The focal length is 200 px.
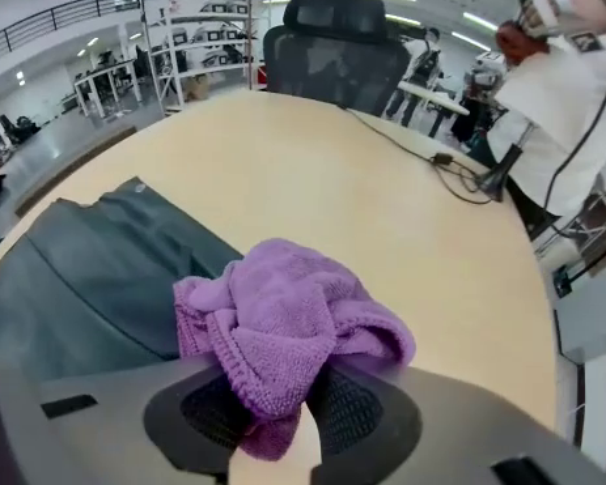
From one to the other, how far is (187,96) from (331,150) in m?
3.333

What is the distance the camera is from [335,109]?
56.6 centimetres

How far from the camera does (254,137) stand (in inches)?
15.04

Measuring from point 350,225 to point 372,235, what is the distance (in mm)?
31

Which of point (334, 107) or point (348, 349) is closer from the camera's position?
point (348, 349)

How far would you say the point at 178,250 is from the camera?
182 millimetres

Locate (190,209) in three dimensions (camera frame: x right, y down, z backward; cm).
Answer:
(-15.0, -4.5, -23.9)

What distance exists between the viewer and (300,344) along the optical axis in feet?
0.255

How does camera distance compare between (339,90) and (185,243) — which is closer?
(185,243)

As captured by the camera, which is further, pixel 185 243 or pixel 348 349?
pixel 185 243

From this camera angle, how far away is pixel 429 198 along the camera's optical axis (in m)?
0.320

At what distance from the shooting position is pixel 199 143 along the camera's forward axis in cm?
35.8

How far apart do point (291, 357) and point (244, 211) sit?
208 mm

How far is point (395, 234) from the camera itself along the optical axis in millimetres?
254

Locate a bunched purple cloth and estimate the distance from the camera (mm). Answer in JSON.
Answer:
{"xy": [284, 314], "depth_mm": 87}

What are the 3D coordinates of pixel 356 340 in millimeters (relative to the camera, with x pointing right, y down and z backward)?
(27, 48, -89)

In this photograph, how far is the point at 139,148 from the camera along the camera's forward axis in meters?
0.345

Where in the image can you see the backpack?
(90, 277)

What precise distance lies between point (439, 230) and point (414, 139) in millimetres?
362
